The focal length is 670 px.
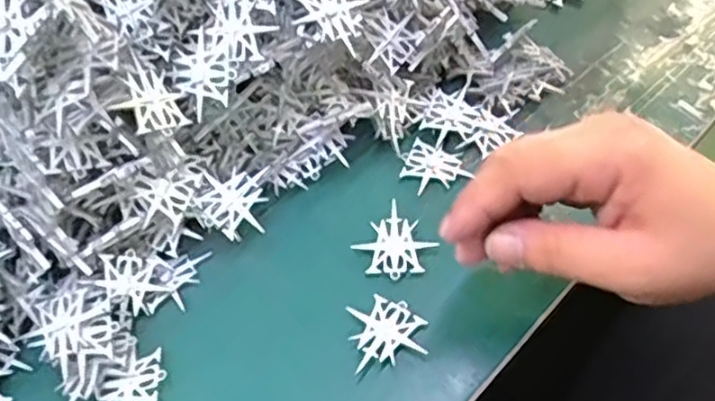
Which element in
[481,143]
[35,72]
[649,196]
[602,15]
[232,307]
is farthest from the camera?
[602,15]

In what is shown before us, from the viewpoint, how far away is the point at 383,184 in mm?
357

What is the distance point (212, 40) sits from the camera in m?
0.309

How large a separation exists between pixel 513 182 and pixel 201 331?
168 millimetres

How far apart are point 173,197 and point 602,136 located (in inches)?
7.73

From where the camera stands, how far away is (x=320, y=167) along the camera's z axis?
14.18 inches

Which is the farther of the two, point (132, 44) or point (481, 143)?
point (481, 143)

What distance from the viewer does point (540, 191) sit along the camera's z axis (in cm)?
24.5

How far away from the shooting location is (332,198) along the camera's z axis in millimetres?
354

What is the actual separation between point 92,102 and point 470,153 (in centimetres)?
19.3

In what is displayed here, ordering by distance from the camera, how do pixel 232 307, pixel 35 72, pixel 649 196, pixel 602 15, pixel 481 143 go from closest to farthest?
pixel 649 196, pixel 35 72, pixel 232 307, pixel 481 143, pixel 602 15

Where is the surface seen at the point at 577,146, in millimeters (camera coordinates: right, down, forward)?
(79, -19, 241)

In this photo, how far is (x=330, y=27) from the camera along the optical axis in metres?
0.318

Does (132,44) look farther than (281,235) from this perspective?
No

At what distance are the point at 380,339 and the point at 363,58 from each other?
0.148 metres

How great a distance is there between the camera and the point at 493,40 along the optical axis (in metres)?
0.395

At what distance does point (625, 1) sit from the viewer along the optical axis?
0.421 meters

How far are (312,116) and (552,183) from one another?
6.06 inches

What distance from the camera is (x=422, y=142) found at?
0.370 metres

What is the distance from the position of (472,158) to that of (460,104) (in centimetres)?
3.1

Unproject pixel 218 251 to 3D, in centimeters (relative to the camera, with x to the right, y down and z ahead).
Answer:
(-7.2, 2.6, 34.7)

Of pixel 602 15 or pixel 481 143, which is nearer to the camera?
pixel 481 143

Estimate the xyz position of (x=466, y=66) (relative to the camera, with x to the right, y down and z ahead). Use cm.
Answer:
(6.3, -7.7, 38.9)
